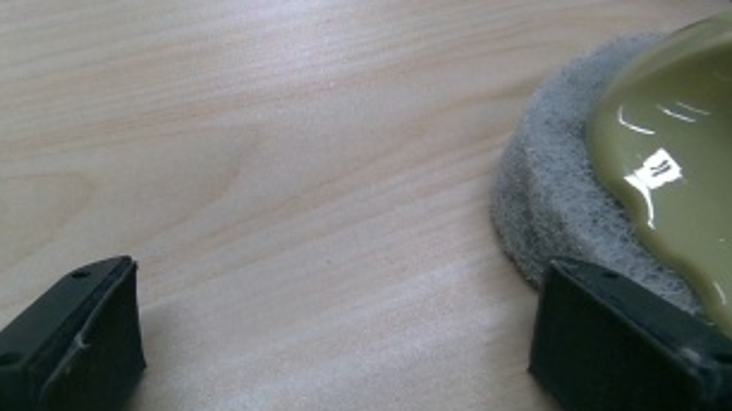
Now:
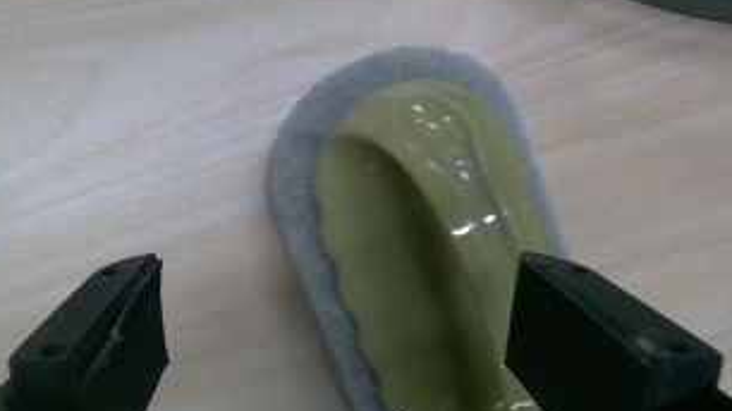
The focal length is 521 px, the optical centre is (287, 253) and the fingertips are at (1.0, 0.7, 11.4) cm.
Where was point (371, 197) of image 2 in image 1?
[716, 157]
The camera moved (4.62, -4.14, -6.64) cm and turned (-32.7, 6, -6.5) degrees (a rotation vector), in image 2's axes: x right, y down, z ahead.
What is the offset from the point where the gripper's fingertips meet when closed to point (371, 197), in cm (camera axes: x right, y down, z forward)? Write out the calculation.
In image 1: (716, 157)
Lens distortion: small
With the camera's turn undone = (716, 157) rotated by (32.7, -6, 6.5) degrees = (762, -137)
Parallax in x = 762 - 371 = 391 px
Pixels from centre = 762 - 287 = 475 px
Depth = (focal length * move right - pixels from centre * move ahead) / parallax = (521 * 4.62 - 475 * (-6.64)) / 391 = (2407.02 - (-3154)) / 391 = 5561.02 / 391 = 14.2 cm
Right of the camera = (x - centre x) * depth / focal length = (371 - 287) * 14.2 / 521 = 2.3 cm
Down from the camera = (y - centre y) * depth / focal length = (197 - 253) * 14.2 / 521 = -1.5 cm
Offset = (right, down, depth) - fingertips = (2.3, -1.5, 14.2) - (1.0, 0.7, 11.4) = (1.3, -2.2, 2.8) cm
Would the fingertips close on that exact spot? no
